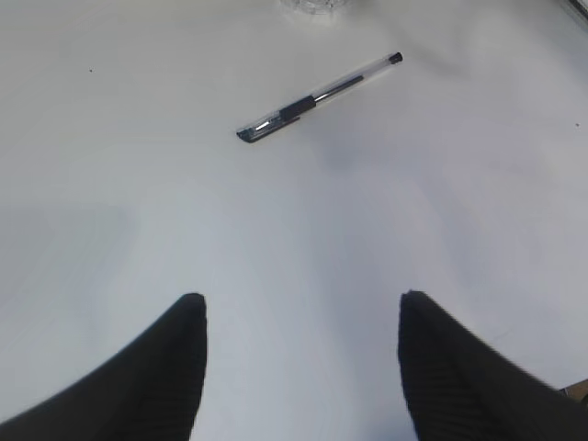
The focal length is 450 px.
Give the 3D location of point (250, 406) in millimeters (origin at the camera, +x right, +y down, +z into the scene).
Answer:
(-33, 148, 335)

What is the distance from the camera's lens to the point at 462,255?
361mm

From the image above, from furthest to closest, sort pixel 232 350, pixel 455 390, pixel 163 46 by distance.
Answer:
pixel 163 46 > pixel 232 350 > pixel 455 390

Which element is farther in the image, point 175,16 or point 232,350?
point 175,16

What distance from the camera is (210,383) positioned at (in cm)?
33.6

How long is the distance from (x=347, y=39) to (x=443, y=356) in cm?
34.0

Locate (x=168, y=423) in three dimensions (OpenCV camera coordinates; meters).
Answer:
(-0.025, 0.043, 0.090)

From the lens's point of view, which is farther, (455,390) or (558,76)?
(558,76)

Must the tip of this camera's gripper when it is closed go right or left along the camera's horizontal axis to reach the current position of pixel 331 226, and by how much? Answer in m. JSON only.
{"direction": "right", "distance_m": 0.027}

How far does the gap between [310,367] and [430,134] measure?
0.21 metres

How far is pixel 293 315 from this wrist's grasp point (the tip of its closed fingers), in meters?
0.23

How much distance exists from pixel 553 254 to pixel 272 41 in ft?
0.94

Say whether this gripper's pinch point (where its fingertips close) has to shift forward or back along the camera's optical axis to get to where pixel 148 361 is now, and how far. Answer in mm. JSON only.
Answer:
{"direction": "back", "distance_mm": 36}

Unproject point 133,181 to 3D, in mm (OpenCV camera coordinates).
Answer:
(-126, -19, 354)

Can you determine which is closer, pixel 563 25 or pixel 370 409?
pixel 370 409

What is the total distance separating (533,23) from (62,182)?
412 millimetres

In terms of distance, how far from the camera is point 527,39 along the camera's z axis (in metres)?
0.39

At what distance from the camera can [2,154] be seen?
1.152ft

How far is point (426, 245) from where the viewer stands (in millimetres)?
360

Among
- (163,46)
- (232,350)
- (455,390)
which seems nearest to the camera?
(455,390)

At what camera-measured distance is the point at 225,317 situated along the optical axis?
0.34 metres

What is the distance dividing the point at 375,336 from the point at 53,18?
0.36 m

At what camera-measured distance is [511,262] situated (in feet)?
1.19

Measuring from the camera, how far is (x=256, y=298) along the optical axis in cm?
34.6

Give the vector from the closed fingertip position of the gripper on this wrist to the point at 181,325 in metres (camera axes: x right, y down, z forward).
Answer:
(-0.027, -0.006, -0.022)

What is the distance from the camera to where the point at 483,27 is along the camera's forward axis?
0.39 metres

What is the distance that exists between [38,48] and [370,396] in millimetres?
377
